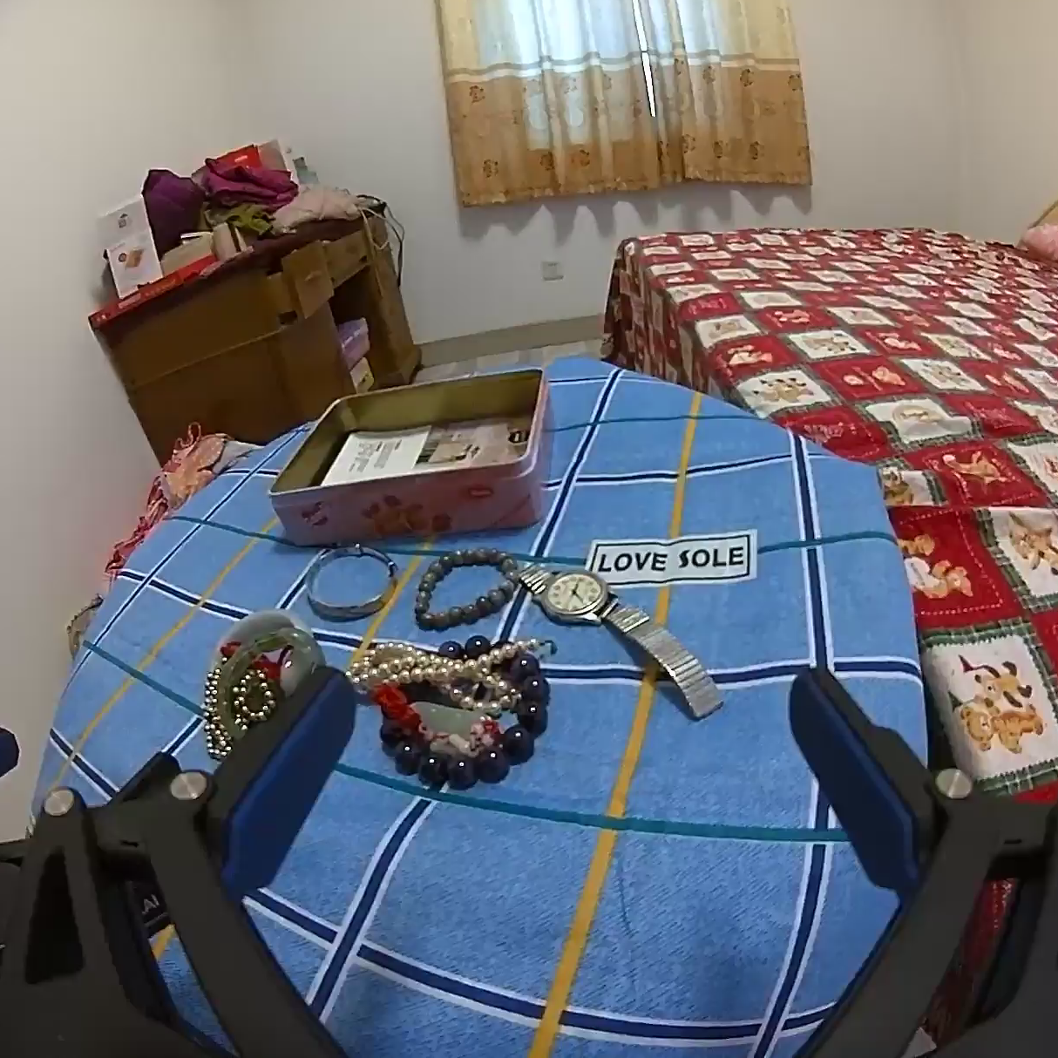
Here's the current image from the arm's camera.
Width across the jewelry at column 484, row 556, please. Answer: Around 2.5 in
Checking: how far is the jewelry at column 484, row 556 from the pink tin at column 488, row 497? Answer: Around 1.5 in
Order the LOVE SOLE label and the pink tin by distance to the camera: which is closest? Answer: The LOVE SOLE label
